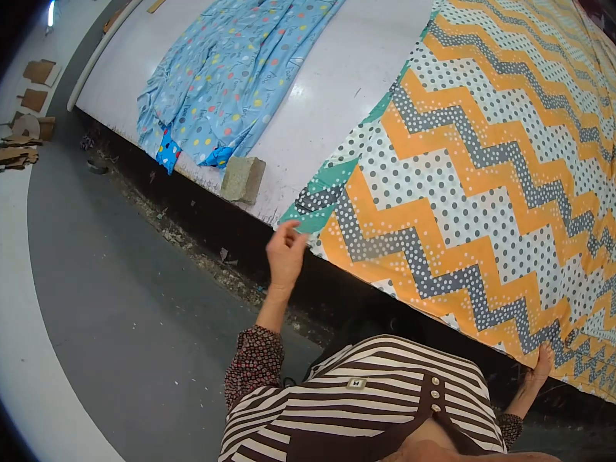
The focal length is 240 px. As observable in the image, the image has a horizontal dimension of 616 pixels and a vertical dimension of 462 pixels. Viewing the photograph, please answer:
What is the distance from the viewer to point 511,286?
1.140 ft

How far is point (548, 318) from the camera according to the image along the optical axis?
0.304 meters

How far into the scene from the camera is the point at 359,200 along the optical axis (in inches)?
17.70

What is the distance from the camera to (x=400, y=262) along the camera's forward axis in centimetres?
42.5

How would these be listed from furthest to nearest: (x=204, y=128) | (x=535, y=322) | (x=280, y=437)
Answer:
(x=204, y=128) → (x=535, y=322) → (x=280, y=437)

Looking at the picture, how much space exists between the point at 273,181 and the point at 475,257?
468 millimetres

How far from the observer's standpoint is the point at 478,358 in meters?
0.980

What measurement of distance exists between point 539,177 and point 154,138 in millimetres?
1152

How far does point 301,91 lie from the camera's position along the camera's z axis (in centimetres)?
51.4

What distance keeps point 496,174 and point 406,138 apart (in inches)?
8.19

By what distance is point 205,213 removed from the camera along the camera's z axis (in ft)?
5.031

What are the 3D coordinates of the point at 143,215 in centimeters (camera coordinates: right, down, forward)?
(-142.1, -15.0, 166.9)

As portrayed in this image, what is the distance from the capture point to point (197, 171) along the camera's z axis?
608 mm

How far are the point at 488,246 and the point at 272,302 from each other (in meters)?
0.434

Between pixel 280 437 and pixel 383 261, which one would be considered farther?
pixel 383 261

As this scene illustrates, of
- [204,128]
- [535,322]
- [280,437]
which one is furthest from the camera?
[204,128]

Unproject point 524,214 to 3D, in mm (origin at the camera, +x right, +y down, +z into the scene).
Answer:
(448, -41, 336)

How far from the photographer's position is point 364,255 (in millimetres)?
449

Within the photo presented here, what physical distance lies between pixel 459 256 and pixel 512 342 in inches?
10.25

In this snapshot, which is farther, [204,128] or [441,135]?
[204,128]

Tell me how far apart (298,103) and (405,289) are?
48.4 cm

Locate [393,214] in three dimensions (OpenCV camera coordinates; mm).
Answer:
(162, -32, 429)
